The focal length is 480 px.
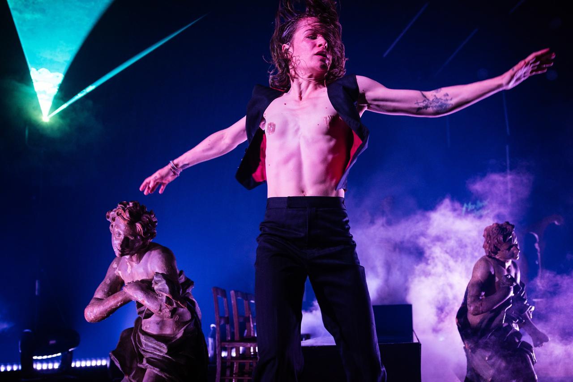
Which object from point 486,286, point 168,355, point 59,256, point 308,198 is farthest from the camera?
point 59,256

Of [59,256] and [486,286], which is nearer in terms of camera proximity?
[486,286]

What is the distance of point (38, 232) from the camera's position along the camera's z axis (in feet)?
22.8

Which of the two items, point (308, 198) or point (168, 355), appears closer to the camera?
point (308, 198)

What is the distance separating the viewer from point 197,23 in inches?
306

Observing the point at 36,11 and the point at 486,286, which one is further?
the point at 36,11

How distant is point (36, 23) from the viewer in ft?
23.4

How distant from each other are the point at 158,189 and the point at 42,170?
1.73m

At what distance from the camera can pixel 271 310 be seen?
1875 millimetres

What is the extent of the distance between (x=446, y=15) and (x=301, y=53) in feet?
20.3

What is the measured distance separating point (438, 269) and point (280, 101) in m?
5.72

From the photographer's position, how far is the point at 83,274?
705 centimetres

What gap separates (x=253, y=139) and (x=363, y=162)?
5.64 metres

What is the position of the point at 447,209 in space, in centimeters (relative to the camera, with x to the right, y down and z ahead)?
(247, 29, 736)

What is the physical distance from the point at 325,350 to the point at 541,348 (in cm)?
379

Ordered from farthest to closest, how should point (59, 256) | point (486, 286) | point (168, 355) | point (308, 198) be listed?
point (59, 256) → point (486, 286) → point (168, 355) → point (308, 198)

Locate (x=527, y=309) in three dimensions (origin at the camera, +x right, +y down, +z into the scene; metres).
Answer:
(2.05, 1.01, 4.09)

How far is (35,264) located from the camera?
6.87 metres

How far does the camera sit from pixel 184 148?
7652mm

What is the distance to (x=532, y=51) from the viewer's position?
7.35 m

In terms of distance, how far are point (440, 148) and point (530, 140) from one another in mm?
1274

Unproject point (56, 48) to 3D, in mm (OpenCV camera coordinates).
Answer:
(-3487, -2152, 7262)

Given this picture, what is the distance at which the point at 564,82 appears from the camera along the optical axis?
729 cm
